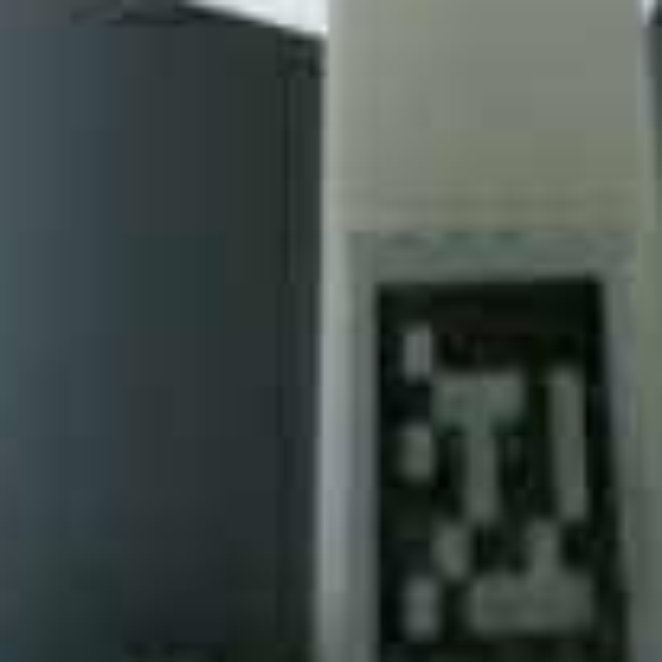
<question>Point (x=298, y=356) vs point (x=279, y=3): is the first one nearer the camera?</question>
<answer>no</answer>
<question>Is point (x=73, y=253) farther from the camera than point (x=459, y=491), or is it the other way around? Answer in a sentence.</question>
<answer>Point (x=73, y=253) is farther.</answer>
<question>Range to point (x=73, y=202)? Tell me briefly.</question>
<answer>About 24.2 cm.</answer>
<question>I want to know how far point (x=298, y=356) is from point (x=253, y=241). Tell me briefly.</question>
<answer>Looks like 3.0 cm.</answer>
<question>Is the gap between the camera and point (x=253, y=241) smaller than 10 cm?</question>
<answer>no</answer>
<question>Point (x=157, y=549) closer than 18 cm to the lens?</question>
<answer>no</answer>
